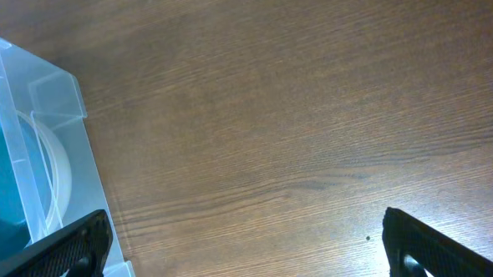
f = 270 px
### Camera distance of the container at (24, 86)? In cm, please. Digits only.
29.0

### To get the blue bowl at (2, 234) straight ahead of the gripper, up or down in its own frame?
down

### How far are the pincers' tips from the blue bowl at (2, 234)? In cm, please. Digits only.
41.0

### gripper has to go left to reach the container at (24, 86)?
Yes

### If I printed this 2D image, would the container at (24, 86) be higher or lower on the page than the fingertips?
Higher

